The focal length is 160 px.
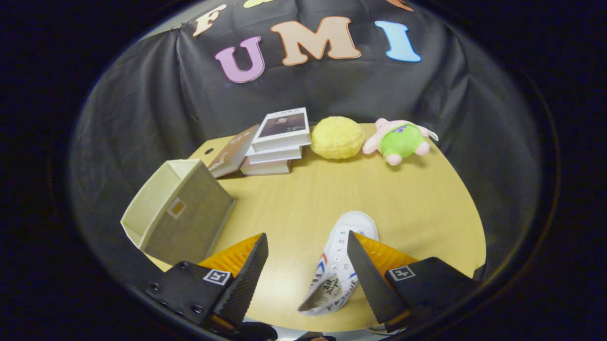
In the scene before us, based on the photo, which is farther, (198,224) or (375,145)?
(375,145)

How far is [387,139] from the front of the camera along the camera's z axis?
1.339 ft

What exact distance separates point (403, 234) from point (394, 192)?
0.414 feet

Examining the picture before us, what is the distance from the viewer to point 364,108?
28.51 inches

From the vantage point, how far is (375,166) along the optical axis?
1.418ft

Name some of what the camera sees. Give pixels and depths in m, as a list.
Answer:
- storage box [180,215]: 0.233 m
- yellow cushion [336,137]: 0.440 m
- plush toy [399,139]: 0.377 m
- white canvas shoe [339,264]: 0.201 m

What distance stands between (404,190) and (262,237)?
359mm

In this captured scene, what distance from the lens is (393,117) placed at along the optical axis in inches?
27.65

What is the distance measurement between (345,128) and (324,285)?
446 millimetres

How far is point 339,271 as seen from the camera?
19.1 centimetres

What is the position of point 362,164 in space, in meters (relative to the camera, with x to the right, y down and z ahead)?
(0.175, -0.023, 0.452)

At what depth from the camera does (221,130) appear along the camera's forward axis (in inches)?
37.56

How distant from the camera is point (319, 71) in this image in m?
0.641

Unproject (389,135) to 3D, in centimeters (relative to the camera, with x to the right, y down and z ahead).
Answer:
(24.5, -11.8, 40.4)

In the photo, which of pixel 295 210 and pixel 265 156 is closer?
pixel 295 210

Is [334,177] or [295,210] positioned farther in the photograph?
[334,177]

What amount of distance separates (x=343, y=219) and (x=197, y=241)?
318 mm

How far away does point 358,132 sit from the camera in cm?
44.7
